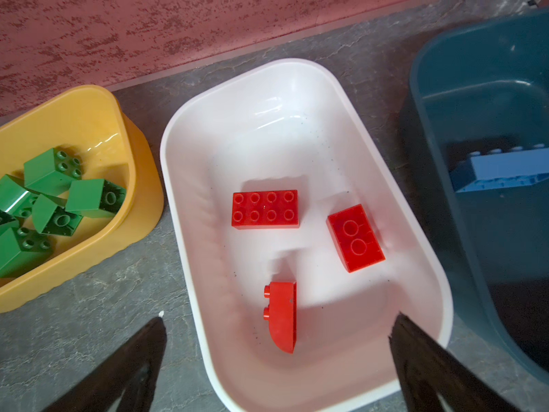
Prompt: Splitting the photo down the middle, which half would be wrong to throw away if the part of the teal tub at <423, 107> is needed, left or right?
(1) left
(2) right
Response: 2

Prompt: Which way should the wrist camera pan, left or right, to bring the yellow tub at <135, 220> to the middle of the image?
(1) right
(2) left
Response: 2

